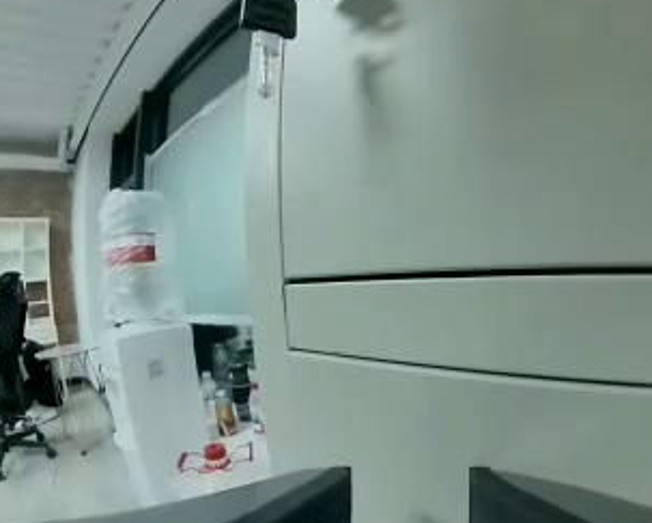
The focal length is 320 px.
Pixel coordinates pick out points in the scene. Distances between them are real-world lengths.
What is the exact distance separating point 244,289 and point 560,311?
158.7cm

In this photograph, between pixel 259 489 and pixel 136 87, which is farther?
pixel 136 87

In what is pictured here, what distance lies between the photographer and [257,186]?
16.8 cm

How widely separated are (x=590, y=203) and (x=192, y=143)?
7.435 ft

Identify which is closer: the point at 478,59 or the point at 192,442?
the point at 478,59

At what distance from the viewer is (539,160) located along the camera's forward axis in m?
0.078

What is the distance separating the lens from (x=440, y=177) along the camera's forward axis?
10.0 centimetres

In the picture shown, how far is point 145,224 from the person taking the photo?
1.134 m

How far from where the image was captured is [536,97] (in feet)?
0.257

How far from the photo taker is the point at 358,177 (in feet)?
0.404

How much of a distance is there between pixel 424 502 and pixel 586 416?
7.2 cm

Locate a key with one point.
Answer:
[270, 11]

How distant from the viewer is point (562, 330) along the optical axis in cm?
7.2

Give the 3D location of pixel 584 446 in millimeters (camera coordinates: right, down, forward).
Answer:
(71, 51, 63)

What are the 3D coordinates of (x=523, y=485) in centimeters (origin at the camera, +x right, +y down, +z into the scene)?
(5.3, 6.3, 6.7)

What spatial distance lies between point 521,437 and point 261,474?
2.844ft

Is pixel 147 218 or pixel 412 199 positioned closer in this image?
pixel 412 199

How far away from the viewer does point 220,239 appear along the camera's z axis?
5.724 ft
